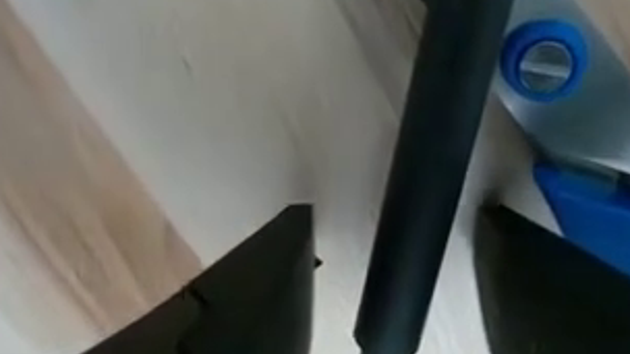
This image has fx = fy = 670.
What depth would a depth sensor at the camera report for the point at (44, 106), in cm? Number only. 10.7
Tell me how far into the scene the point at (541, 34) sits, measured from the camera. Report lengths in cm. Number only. 8.4
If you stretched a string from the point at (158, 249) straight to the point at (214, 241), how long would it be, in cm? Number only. 1.0
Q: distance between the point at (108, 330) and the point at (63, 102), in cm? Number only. 4.7
